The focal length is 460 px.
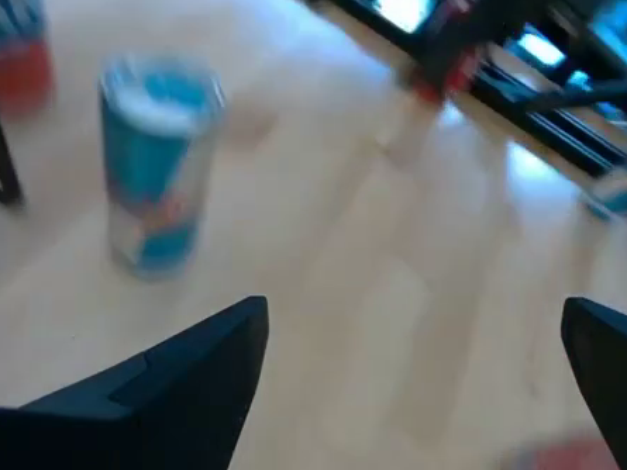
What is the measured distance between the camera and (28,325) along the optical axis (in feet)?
0.88

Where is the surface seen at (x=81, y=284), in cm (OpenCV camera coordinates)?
(-13.7, 3.0, 28.9)

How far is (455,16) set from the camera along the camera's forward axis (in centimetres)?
45.0

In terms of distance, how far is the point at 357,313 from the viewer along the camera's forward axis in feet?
1.10

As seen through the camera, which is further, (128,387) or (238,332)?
(238,332)

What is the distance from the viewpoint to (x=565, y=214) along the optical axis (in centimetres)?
49.0

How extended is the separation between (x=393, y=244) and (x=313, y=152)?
110 millimetres

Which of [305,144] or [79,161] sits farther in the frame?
[305,144]

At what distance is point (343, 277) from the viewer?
1.147 ft

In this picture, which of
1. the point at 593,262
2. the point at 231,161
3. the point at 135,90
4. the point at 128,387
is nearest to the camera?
the point at 128,387

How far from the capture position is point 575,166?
1.824 feet

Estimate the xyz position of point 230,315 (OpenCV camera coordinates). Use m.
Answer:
(-0.016, 0.016, 0.095)

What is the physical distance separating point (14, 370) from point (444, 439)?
257mm

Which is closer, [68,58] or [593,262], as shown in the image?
[68,58]

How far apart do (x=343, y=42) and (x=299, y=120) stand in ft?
0.52

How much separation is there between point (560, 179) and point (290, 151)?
0.34m

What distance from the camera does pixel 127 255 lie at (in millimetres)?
294

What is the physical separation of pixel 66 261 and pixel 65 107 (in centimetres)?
13.0

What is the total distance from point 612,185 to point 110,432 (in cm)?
58.2

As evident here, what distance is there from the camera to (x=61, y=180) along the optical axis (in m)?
0.32

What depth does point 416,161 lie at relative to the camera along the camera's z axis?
455 mm

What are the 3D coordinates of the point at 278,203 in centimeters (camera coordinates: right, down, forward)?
(-2.7, -2.5, 36.9)

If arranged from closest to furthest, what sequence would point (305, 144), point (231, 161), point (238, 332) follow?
1. point (238, 332)
2. point (231, 161)
3. point (305, 144)
